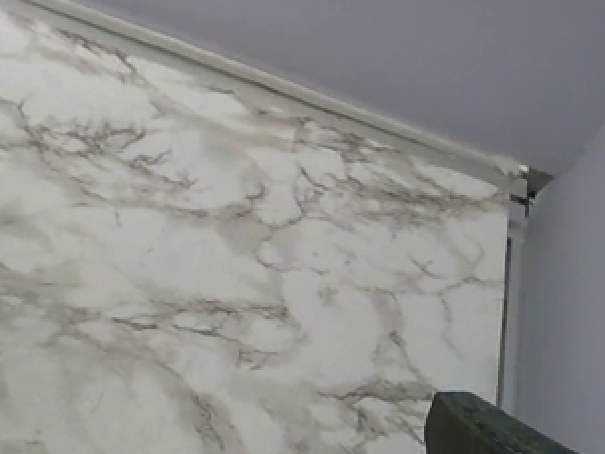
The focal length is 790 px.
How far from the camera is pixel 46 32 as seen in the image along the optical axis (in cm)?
63.5

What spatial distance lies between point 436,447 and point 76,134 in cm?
50.4

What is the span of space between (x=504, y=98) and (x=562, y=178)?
0.10 m

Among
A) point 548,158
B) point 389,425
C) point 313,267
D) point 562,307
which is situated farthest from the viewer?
point 548,158

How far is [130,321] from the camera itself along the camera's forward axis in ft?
1.73

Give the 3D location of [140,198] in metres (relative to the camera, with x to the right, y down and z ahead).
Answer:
(-0.121, -0.021, 0.582)

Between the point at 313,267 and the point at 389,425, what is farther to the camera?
the point at 313,267

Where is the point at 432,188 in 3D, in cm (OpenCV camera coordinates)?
(10.8, -3.1, 68.1)

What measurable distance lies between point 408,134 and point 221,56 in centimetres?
17.5

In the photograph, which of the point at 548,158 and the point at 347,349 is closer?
the point at 347,349

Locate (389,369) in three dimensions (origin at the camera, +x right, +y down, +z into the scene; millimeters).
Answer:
(63, 105, 575)

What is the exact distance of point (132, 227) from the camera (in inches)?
22.29

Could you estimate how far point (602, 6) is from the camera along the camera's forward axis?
23.64 inches

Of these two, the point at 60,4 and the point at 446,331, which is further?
the point at 60,4

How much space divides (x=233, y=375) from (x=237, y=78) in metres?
0.27

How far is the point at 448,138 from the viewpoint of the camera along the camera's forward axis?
0.72 meters

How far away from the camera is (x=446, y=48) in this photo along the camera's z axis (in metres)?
0.65

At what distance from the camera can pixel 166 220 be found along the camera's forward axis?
0.58 meters

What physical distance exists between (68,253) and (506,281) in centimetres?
35.5

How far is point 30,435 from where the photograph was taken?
46.6 centimetres

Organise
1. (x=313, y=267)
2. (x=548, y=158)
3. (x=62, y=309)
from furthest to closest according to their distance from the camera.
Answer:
(x=548, y=158) → (x=313, y=267) → (x=62, y=309)

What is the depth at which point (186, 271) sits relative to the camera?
562 mm

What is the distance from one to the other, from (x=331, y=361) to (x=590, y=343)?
0.19 meters
